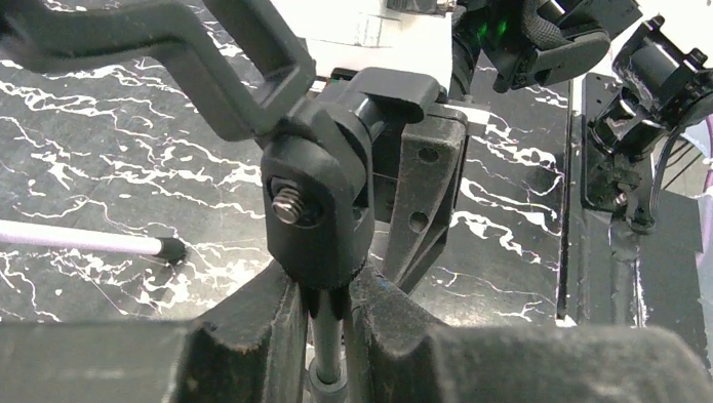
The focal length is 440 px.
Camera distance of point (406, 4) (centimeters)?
13.2
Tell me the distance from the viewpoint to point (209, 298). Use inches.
14.7
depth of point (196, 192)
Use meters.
0.425
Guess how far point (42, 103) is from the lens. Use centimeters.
46.4
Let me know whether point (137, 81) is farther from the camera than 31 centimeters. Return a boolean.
true
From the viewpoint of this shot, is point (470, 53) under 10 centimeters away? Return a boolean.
false
